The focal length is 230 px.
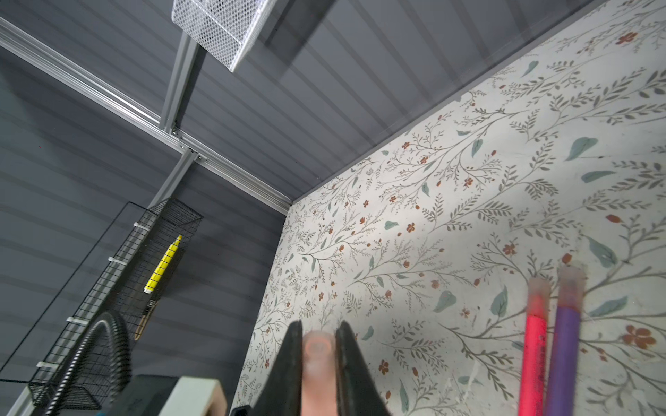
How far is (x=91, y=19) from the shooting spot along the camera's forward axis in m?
0.52

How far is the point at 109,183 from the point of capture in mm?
605

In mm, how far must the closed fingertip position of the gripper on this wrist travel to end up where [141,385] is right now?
95

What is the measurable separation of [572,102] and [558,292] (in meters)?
0.23

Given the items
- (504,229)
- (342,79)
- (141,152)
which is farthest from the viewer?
(141,152)

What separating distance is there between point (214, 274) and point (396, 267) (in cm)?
54.9

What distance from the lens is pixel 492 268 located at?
27.6 centimetres

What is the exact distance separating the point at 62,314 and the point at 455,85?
923 mm

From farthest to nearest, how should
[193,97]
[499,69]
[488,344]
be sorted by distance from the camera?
[193,97] → [499,69] → [488,344]

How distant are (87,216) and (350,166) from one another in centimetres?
66.5

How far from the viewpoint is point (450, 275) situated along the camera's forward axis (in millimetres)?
309

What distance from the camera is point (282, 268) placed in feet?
2.30

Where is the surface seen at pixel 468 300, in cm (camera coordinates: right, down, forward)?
(17.8, 11.0, 28.1)

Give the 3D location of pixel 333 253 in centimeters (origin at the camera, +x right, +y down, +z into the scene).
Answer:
(2.8, 10.9, 53.5)

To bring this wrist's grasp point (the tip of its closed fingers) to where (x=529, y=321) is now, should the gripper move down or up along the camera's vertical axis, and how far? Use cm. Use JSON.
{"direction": "down", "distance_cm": 5.6}

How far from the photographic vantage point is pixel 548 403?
19.4 cm

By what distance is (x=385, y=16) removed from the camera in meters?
0.41

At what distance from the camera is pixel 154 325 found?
57.5 cm

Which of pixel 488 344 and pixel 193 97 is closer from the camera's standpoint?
pixel 488 344

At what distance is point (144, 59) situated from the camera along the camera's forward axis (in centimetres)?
56.9

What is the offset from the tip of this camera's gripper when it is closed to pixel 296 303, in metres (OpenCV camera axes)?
(-0.059, 0.176, 0.465)

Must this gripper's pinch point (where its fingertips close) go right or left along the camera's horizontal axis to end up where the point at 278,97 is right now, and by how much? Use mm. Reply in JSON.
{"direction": "left", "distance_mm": 106}

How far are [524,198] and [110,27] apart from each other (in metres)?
0.84

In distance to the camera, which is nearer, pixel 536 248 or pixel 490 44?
pixel 536 248

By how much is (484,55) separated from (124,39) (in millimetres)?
771

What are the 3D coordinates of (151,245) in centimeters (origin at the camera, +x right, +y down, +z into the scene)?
(-44.1, 10.5, 60.9)

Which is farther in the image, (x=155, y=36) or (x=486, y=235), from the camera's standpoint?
(x=155, y=36)
